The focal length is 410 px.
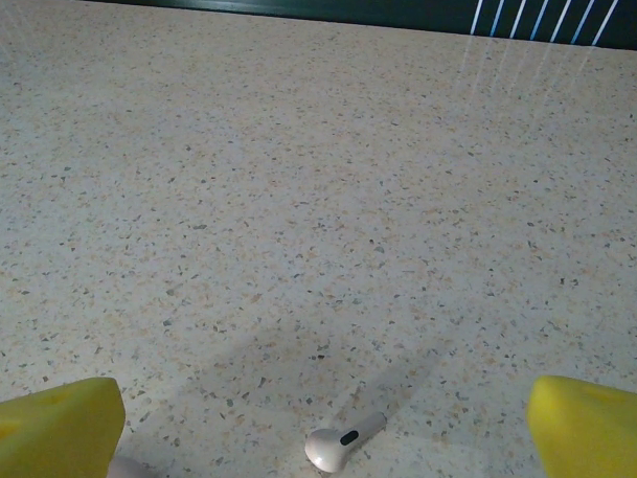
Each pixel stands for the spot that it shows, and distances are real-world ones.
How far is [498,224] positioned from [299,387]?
0.14m

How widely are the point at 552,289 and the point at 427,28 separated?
0.994 ft

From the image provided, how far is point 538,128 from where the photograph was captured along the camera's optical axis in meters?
0.29

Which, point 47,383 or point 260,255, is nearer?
point 47,383

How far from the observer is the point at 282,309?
0.650ft

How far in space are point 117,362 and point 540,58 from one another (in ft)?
1.32

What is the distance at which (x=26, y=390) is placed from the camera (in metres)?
0.17

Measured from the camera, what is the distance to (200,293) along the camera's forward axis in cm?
20.4

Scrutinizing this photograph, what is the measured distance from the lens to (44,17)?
16.38 inches

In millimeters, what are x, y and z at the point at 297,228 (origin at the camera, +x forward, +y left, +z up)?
(232, 12, 6)

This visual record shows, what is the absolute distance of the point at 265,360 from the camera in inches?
7.14

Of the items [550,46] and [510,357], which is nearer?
[510,357]

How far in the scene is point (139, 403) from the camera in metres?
0.17

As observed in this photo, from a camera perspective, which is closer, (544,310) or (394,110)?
(544,310)

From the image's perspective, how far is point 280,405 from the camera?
0.17 metres

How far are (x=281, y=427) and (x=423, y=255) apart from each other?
112mm

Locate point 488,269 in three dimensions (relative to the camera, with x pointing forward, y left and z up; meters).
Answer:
(0.214, -0.089, -0.016)
